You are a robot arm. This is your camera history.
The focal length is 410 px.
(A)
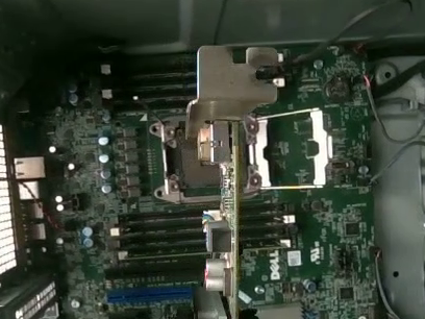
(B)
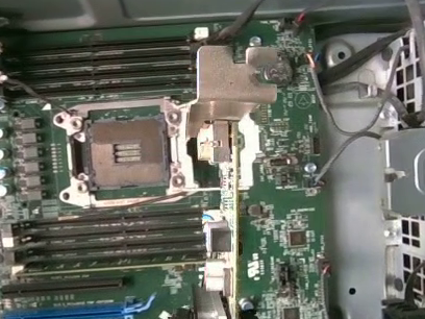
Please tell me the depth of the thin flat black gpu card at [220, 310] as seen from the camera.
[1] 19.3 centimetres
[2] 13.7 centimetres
[2] 13.7 centimetres
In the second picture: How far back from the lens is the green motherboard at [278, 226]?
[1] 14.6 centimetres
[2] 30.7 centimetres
[2] 30.7 centimetres
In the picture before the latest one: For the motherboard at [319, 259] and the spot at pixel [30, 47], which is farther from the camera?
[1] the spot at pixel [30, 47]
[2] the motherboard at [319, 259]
[2] the motherboard at [319, 259]
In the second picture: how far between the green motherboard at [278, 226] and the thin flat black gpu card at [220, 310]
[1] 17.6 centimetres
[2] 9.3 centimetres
[1] 17.6 centimetres
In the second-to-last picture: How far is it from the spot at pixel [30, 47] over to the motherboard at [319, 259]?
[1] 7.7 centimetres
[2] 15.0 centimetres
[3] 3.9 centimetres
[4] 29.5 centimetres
[4] 29.5 centimetres
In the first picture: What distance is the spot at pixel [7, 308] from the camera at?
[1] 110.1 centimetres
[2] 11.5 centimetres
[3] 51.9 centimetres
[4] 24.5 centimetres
[4] 24.5 centimetres
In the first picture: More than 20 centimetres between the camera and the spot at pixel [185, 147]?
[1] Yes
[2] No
[1] Yes
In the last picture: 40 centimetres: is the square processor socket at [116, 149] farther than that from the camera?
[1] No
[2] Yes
[1] No
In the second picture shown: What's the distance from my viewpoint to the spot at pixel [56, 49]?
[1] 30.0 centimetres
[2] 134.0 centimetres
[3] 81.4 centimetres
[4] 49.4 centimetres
[1] 30.0 centimetres
